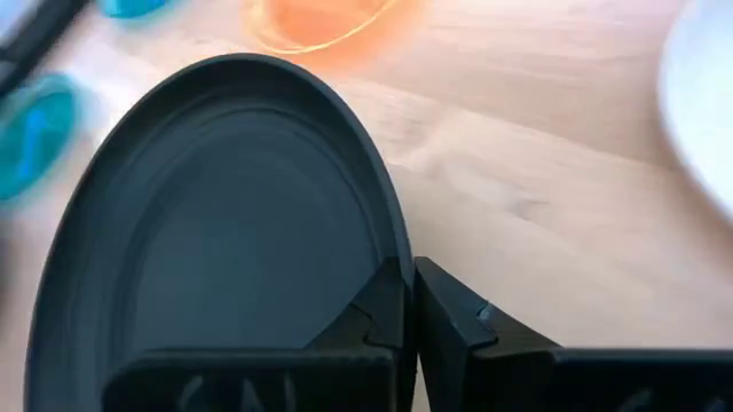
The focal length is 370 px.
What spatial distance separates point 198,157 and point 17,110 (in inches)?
16.07

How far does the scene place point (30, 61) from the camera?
43.4 cm

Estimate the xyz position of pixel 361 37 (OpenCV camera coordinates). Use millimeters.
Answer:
(-5, -121, 263)

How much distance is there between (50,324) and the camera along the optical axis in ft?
0.55

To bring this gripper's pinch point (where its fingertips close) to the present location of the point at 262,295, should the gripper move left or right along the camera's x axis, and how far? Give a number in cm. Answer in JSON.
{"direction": "left", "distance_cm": 5.0}

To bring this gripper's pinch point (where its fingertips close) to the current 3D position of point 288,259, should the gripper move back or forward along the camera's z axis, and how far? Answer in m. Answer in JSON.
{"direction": "forward", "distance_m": 0.027}

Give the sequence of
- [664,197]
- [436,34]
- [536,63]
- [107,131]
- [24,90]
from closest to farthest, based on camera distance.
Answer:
[664,197] < [536,63] < [436,34] < [107,131] < [24,90]

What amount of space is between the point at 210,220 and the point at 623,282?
0.17 m

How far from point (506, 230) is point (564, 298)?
38 millimetres

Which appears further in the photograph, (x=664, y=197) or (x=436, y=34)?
(x=436, y=34)

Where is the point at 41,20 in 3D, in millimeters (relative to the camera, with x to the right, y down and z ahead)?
(-402, -229, 449)

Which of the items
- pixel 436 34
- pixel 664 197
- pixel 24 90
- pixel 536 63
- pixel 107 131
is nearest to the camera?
pixel 664 197

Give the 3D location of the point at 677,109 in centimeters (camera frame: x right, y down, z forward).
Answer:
(13.0, -4.1, 15.3)

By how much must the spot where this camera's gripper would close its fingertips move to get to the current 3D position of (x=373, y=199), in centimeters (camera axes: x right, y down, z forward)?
(-0.9, -2.1, 1.0)

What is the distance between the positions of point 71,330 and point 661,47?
314 millimetres

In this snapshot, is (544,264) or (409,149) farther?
(409,149)

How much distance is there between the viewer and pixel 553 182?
0.18 m

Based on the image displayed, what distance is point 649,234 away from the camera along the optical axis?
15.3 centimetres

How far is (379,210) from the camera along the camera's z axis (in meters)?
0.12

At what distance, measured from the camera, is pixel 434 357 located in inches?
3.00

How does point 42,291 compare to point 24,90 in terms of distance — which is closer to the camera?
point 42,291

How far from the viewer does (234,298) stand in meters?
0.14

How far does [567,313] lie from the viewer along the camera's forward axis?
0.504ft

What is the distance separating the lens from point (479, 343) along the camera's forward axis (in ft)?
0.19

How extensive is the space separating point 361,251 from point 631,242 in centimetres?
11.8

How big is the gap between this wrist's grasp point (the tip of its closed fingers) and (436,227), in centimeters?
8.5

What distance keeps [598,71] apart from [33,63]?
585mm
